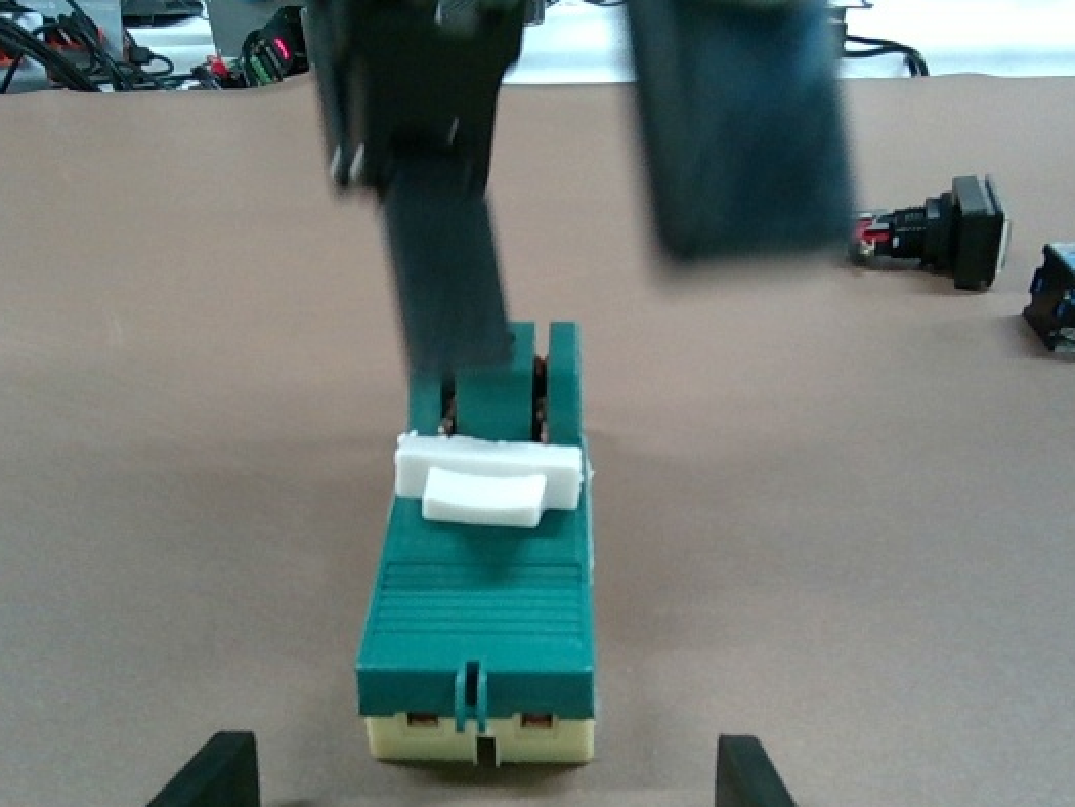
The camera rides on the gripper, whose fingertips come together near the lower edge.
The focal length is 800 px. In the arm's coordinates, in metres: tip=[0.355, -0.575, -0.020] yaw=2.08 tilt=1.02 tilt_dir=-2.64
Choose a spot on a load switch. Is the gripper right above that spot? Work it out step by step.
Load switch: at (480, 609)
Where the gripper would land: (484, 784)
Error right in the image ≈ 0.000 m
Error up in the image ≈ 0.013 m
Image right, in the arm's axes = (cos(yaw), sin(yaw)) = (cos(2.08), sin(2.08)) = (-0.487, 0.873)
Image up, in the arm's axes = (-sin(yaw), cos(yaw)) = (-0.873, -0.487)
Move = error right × image right + error up × image up = 0.000 × (-0.487, 0.873) + 0.013 × (-0.873, -0.487) = (-0.011, -0.006) m
Target = tip + move = (0.355, -0.575) + (-0.011, -0.006) = (0.344, -0.581) m
Length of the move = √((-0.011)² + (-0.006)²) = 0.013 m
Lined up (within 0.02 m)? 0.013 < 0.02, so yes
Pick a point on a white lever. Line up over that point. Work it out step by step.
White lever: at (490, 482)
Where the gripper would land: (484, 784)
Error right in the image ≈ 0.002 m
Error up in the image ≈ 0.037 m
Image right, in the arm's axes = (cos(yaw), sin(yaw)) = (cos(2.08), sin(2.08)) = (-0.487, 0.873)
Image up, in the arm's axes = (-sin(yaw), cos(yaw)) = (-0.873, -0.487)
Move = error right × image right + error up × image up = 0.002 × (-0.487, 0.873) + 0.037 × (-0.873, -0.487) = (-0.033, -0.016) m
Target = tip + move = (0.355, -0.575) + (-0.033, -0.016) = (0.322, -0.591) m
Length of the move = √((-0.033)² + (-0.016)²) = 0.037 m
Already lined up (within 0.02 m)? 0.037 ≥ 0.02, so no
